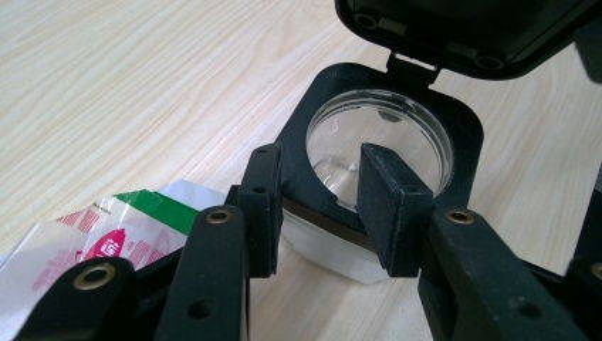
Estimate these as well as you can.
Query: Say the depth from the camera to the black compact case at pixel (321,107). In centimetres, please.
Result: It's 11.9 centimetres away.
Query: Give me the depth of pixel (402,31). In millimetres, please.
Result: It's roughly 121 millimetres from the lens.
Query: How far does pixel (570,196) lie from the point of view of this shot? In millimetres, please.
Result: I'd estimate 203 millimetres.
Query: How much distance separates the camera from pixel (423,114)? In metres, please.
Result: 0.131 metres from the camera.
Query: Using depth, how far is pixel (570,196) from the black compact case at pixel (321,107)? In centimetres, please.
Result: 19.5 centimetres or so.
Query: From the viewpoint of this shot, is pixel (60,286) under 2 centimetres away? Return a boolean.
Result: false
